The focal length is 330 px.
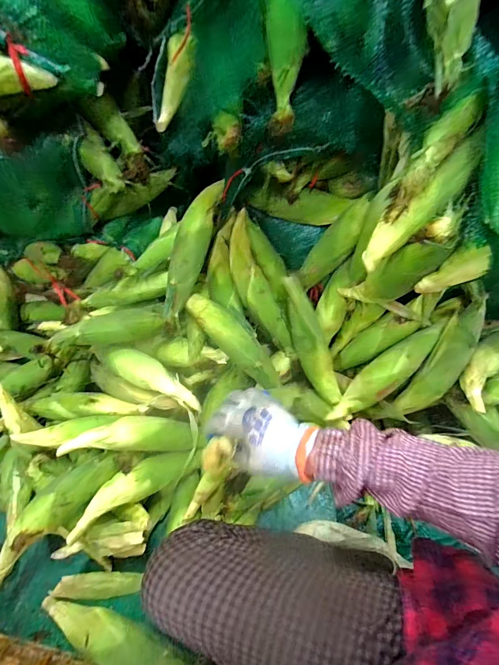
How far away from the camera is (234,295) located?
799 mm

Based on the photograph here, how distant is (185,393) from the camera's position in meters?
0.73

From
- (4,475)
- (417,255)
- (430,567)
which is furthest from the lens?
(4,475)

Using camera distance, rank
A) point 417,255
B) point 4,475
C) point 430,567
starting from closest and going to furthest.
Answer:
point 430,567, point 417,255, point 4,475

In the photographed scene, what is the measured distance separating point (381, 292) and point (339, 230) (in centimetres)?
19.5

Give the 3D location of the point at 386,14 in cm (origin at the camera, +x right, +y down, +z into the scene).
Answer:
(19.4, -45.0, 47.4)

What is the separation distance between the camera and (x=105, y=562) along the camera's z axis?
72.7 centimetres

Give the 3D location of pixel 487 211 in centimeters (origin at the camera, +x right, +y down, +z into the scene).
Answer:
(30.6, -15.5, 43.0)

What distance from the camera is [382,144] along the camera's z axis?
602 mm

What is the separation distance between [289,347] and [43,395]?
2.253 ft

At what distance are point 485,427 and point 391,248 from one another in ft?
1.57

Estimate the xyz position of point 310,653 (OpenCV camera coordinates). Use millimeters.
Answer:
(68, 357, 372)

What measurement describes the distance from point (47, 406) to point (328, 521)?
2.393 ft

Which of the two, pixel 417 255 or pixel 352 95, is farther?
pixel 352 95

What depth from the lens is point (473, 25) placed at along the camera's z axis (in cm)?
40.1

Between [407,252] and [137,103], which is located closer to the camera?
[407,252]

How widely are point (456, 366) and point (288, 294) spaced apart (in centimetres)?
39.3

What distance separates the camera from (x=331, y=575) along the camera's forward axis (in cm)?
45.0

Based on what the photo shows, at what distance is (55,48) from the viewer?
20.70 inches

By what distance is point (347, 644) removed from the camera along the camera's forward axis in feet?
1.22

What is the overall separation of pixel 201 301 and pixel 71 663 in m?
0.73

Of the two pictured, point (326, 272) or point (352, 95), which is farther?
point (326, 272)

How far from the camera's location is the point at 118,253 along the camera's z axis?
33.82 inches
